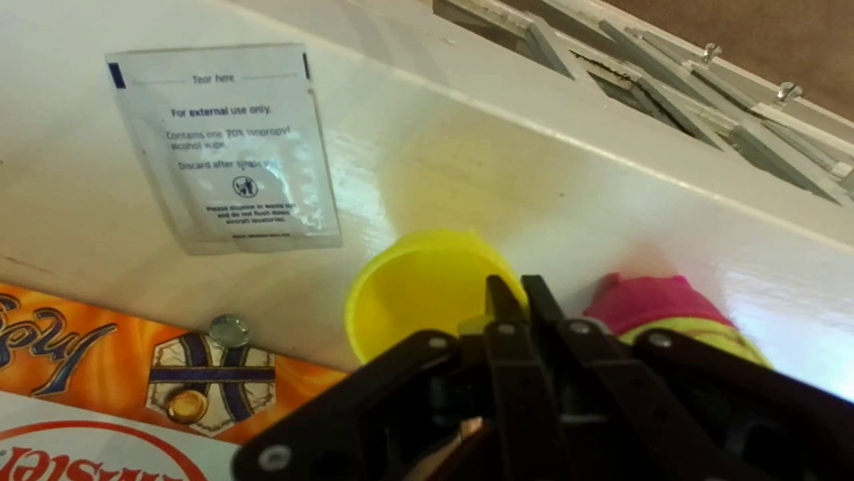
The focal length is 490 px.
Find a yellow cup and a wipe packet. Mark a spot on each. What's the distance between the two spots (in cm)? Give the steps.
Yellow cup: pixel (413, 287), depth ≈ 18.7 cm
Wipe packet: pixel (227, 146), depth ≈ 16.8 cm
Gap in the image plane ≈ 8.1 cm
Depth gap = 18.7 - 16.8 = 1.9 cm
Distance = √(gap in the image plane² + depth gap²) = √(8.1² + 1.9²) = 8.3 cm
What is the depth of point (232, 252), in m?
0.198
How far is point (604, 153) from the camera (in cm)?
17.4
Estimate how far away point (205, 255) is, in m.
0.199
